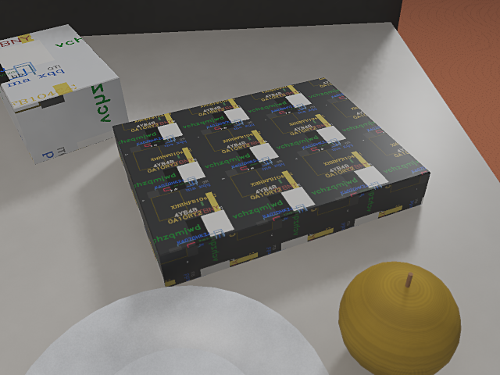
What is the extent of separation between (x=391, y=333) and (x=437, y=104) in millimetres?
347

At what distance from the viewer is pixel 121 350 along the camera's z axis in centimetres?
31.1

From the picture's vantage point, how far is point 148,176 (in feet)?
1.309

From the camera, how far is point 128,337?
12.44 inches

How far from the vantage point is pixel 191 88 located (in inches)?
22.76

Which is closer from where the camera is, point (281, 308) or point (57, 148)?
point (281, 308)

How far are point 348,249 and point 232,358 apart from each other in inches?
5.02

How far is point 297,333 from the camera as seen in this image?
308 mm

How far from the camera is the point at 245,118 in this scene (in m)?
0.461

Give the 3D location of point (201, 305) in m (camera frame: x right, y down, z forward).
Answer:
(-0.032, 0.078, 0.329)

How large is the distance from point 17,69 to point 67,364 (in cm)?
31.6

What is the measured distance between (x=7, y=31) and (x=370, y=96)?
0.506 metres

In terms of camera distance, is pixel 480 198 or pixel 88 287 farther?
pixel 480 198

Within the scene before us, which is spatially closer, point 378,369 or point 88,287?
point 378,369

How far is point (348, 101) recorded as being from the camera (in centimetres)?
47.8

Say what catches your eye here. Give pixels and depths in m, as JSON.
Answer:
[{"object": "box", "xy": [261, 176], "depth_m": 0.395}]

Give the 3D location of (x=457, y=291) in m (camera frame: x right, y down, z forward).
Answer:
(0.146, 0.073, 0.349)

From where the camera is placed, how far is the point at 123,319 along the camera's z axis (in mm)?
322
